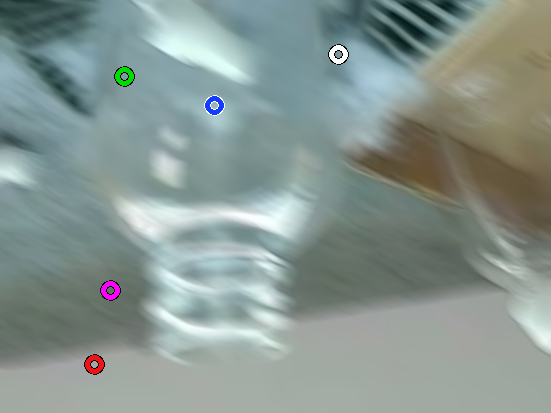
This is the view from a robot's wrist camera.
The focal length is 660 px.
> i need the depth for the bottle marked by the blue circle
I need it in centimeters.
Its depth is about 10.7 centimeters.
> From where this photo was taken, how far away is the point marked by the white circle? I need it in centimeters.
11.5 centimeters.
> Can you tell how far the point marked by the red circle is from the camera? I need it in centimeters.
That's 49.8 centimeters.
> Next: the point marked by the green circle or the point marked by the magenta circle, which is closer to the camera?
The point marked by the green circle.
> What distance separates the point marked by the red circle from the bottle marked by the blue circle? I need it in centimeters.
Somewhere around 43.1 centimeters.
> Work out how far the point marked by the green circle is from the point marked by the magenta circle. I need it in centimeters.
Best guess: 34.1 centimeters.
